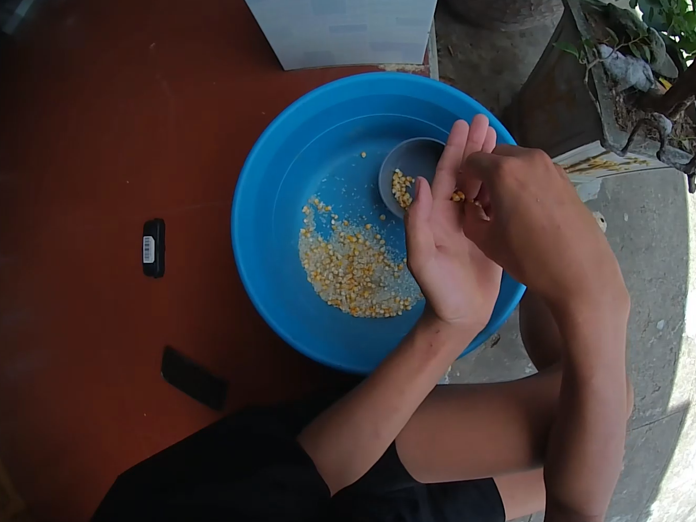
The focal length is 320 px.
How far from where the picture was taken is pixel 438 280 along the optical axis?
0.231 m

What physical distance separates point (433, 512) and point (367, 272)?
0.402 meters

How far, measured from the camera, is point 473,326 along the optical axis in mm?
250

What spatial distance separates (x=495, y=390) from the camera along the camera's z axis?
0.289m

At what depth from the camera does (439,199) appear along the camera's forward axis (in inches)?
10.16

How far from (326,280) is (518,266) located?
0.341m

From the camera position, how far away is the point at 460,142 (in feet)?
0.828

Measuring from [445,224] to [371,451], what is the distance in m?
0.236

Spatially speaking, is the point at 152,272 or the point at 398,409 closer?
the point at 398,409

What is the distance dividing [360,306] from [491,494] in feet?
1.238

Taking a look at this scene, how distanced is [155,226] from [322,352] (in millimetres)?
422

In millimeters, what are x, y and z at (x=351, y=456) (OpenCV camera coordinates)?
(-3, 197, 284)

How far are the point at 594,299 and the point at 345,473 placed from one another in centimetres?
29.5

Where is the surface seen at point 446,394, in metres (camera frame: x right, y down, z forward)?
(0.100, 0.139, 0.304)

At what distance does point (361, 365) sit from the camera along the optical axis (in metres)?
0.362

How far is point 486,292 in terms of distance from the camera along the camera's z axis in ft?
0.827

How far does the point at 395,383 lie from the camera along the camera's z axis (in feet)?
0.883

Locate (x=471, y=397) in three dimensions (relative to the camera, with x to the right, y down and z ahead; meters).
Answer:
(0.124, 0.141, 0.291)

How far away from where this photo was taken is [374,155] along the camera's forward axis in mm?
503
